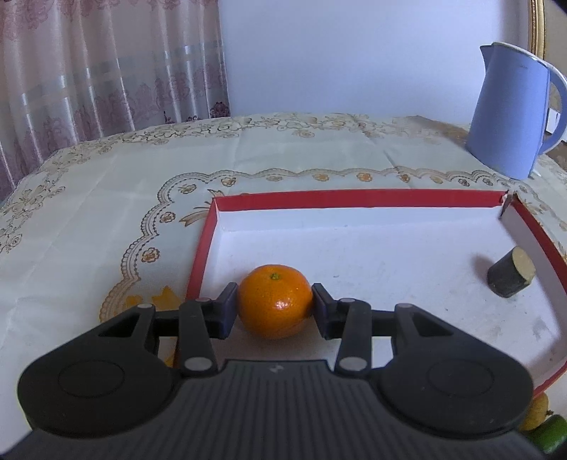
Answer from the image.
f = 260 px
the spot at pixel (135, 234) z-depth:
8.9 inches.
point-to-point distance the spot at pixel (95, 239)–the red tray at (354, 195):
9.9 inches.
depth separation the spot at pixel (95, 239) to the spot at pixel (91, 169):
4.8 inches.
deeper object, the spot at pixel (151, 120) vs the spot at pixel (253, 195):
The spot at pixel (151, 120).
